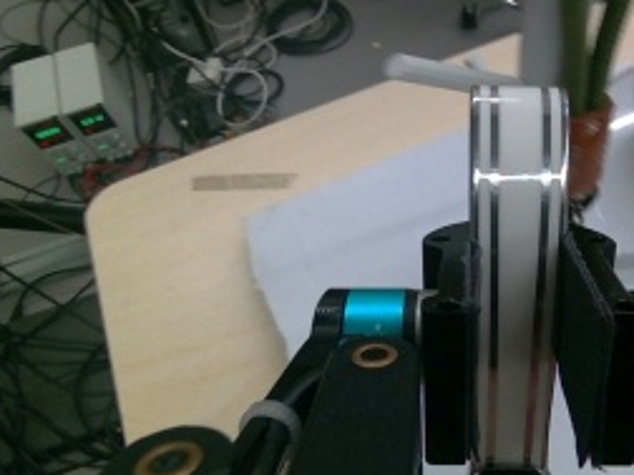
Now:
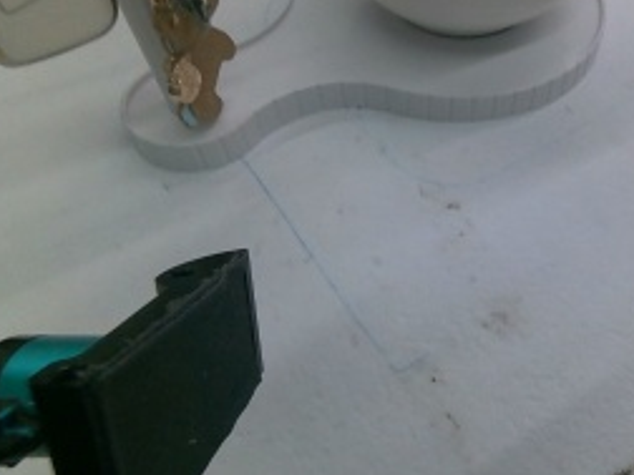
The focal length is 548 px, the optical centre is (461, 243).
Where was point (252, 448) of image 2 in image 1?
out of view
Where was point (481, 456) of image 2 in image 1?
out of view
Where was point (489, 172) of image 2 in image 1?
out of view
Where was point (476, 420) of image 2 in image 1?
out of view
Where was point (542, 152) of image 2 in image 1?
out of view
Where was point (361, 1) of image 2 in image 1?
out of view
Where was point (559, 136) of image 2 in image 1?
out of view
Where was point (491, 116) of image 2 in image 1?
out of view
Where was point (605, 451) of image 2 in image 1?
out of view
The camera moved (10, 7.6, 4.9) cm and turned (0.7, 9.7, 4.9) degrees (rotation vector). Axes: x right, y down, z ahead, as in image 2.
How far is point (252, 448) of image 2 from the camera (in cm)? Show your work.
In image 1: out of view, so can't triangulate
Depth by eye ≈ 17.6 cm
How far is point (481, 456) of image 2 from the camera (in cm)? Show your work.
In image 1: out of view, so can't triangulate
Depth by eye ≈ 18.0 cm
